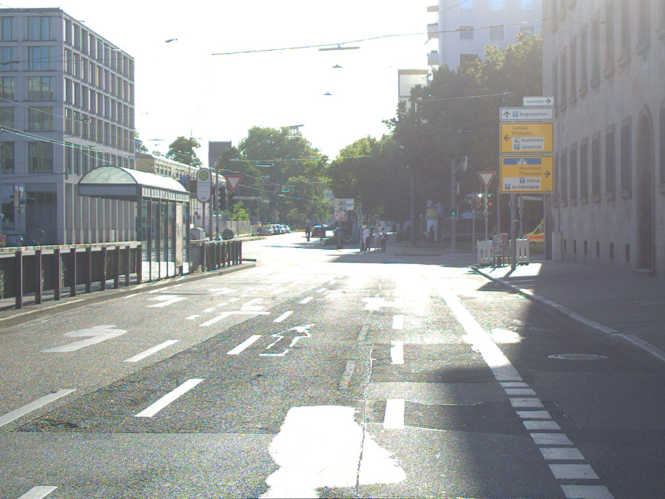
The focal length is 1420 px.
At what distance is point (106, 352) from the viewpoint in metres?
17.8

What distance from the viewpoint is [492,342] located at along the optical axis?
19684 millimetres

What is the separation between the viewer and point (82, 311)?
2610cm

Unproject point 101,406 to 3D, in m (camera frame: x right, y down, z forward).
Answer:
(-1.99, 1.34, 12.25)

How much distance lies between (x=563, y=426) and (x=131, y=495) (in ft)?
14.3

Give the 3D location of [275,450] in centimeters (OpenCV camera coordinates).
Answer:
(-40, 139, 991)

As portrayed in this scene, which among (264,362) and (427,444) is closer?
(427,444)

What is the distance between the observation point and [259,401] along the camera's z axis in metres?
12.7

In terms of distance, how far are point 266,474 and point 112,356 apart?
27.9 feet

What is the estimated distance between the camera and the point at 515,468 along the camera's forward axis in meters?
9.25

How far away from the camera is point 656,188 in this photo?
41.5 m

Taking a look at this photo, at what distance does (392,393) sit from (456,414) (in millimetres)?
1565

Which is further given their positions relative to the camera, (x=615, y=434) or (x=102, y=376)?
(x=102, y=376)

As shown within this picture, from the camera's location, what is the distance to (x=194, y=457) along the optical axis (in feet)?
31.7

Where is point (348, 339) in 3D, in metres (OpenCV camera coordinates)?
(0.22, 1.27, 20.12)

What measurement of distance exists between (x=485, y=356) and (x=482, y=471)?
8410mm

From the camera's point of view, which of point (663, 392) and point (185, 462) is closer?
point (185, 462)

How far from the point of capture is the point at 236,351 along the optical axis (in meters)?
18.1

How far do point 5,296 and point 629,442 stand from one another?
14669mm

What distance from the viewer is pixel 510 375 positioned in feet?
49.5

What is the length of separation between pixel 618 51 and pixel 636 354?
102 feet

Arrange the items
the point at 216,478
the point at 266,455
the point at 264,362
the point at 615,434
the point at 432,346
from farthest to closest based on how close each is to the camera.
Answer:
the point at 432,346
the point at 264,362
the point at 615,434
the point at 266,455
the point at 216,478

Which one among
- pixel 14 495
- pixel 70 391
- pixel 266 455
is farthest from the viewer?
pixel 70 391
